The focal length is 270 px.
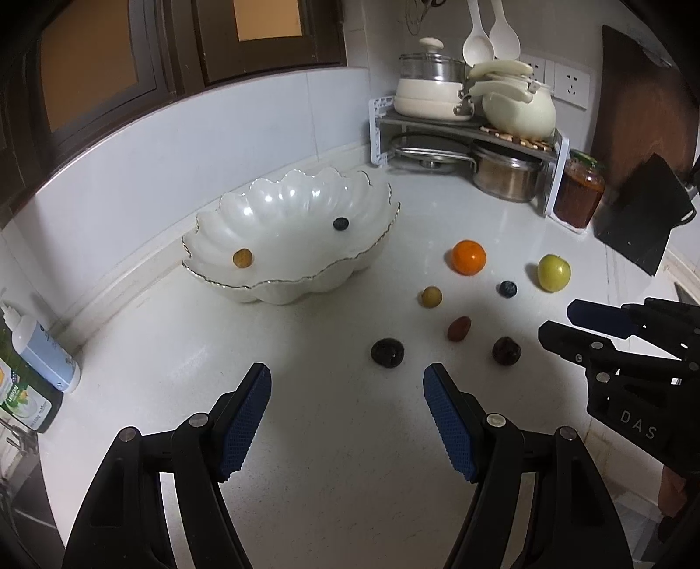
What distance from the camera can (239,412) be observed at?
0.074 meters

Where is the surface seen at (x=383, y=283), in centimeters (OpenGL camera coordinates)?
(4.2, 1.6, -31.2)

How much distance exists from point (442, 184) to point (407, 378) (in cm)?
43.2

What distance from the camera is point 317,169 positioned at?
0.502m

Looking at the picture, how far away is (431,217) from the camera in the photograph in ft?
1.333

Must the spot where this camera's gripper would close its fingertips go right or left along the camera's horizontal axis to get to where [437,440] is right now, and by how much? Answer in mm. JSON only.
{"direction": "right", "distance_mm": 73}

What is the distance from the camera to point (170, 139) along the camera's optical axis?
28.3 cm

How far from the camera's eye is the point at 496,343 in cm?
22.4

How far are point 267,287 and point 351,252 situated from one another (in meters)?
0.143

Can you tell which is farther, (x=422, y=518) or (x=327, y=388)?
(x=327, y=388)

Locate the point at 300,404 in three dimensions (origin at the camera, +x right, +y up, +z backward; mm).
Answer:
(-40, -93, -218)

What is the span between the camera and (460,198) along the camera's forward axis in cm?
45.2

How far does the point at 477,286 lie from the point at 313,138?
42.0cm

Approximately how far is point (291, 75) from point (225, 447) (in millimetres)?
536

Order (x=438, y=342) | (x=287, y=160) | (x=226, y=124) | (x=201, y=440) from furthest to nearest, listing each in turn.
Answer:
(x=287, y=160) > (x=226, y=124) > (x=438, y=342) > (x=201, y=440)

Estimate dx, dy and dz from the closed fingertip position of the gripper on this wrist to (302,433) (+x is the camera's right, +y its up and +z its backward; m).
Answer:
(-0.036, -0.078, -0.069)

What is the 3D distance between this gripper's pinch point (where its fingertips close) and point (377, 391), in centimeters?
10.6

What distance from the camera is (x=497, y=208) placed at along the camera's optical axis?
16.67 inches

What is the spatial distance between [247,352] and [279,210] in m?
0.251

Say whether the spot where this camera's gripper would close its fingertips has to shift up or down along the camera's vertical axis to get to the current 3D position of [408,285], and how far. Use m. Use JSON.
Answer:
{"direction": "up", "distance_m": 0.048}

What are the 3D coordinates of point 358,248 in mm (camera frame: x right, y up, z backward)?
(15, 62, -339)

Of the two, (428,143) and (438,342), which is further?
(428,143)

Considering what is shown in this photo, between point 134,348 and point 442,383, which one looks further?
point 134,348

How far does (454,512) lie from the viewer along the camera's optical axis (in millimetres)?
141

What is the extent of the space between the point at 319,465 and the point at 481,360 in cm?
17.4

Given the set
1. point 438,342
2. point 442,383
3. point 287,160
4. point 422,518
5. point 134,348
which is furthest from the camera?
point 287,160

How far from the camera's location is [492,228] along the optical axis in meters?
0.377
